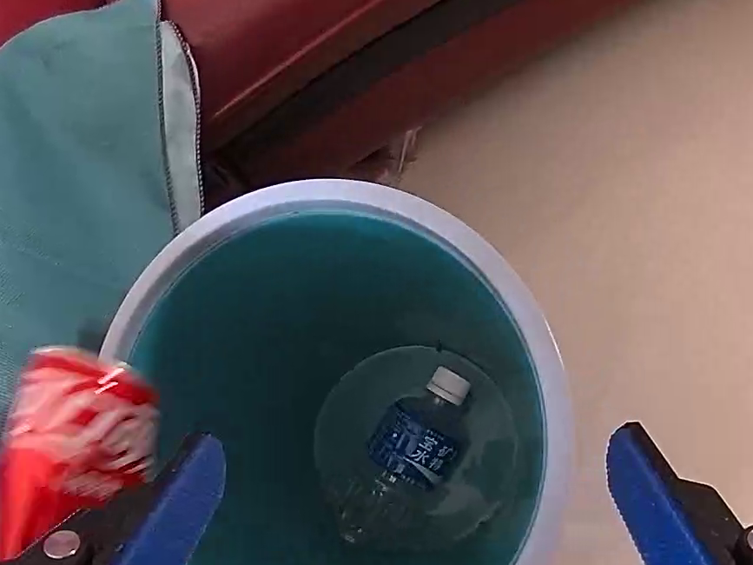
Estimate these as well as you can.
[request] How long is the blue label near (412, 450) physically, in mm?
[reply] 62 mm
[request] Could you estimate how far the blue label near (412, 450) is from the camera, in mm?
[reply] 376 mm
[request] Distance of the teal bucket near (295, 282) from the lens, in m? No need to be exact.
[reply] 0.30 m
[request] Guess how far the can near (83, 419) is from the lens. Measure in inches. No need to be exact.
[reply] 6 in
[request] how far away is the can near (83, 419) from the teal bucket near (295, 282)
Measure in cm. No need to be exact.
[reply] 16 cm
